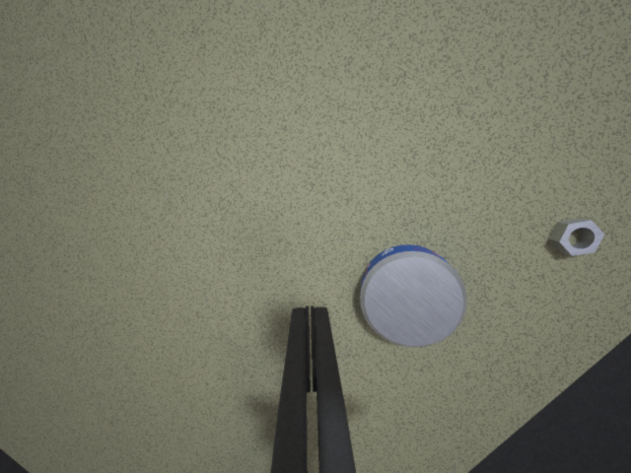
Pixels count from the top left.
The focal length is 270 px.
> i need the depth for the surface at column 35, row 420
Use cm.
39.5 centimetres
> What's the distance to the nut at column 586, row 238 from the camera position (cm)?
21.3 centimetres
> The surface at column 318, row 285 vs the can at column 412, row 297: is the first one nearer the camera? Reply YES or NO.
NO
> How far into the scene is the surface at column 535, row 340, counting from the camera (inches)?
9.4 inches
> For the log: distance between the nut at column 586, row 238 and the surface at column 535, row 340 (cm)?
9.6 centimetres
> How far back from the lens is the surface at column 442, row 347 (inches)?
10.1 inches
